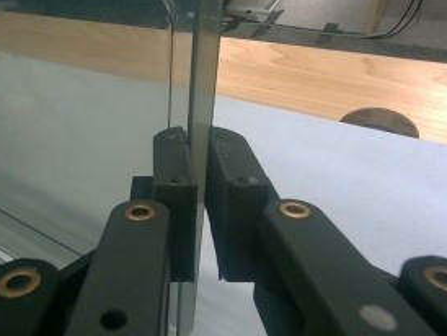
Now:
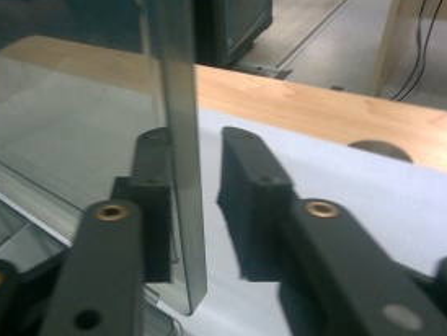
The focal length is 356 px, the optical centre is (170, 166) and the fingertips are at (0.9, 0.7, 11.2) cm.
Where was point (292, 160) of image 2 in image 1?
[282, 146]
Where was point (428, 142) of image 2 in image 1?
[433, 105]
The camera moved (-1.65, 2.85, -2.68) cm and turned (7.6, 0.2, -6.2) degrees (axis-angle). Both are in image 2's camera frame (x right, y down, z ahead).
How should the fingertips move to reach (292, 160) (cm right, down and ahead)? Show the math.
Match in image 1: (282, 146)
Lens distortion: small
With the camera's turn undone = (282, 146) rotated by (-7.6, -0.2, 6.2) degrees = (280, 205)
Shift in y = 205 - 160 = 45 px
Pixels from centre = 205 - 166 = 39 px
Depth = (focal length * move down - pixels from centre * move ahead) / shift = (356 * 2.85 - 39 * (-2.68)) / 45 = (1014.6 - (-104.52)) / 45 = 1119.12 / 45 = 24.9 cm
Right of the camera = (x - centre x) * depth / focal length = (292 - 170) * 24.9 / 356 = 8.5 cm
Down from the camera = (y - centre y) * depth / focal length = (160 - 166) * 24.9 / 356 = -0.4 cm
Offset = (right, down, depth) - fingertips = (8.5, -0.4, 24.9) - (0.9, 0.7, 11.2) = (7.6, -1.1, 13.7) cm
If I closed now, would that point be between the fingertips? no
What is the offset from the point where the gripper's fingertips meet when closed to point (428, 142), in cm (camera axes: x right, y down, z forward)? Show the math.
Match in image 1: (433, 105)
Lens distortion: small
With the camera's turn undone = (433, 105) rotated by (-7.6, -0.2, 6.2) degrees = (431, 181)
Shift in y = 181 - 142 = 39 px
Pixels from centre = 181 - 166 = 15 px
Depth = (focal length * move down - pixels from centre * move ahead) / shift = (356 * 2.85 - 15 * (-2.68)) / 39 = (1014.6 - (-40.2)) / 39 = 1054.8 / 39 = 27.0 cm
Right of the camera ~ 19.8 cm
Down from the camera ~ -1.8 cm
Offset = (right, down, depth) - fingertips = (19.8, -1.8, 27.0) - (0.9, 0.7, 11.2) = (18.9, -2.5, 15.8) cm
If I closed now, would that point be between the fingertips? no
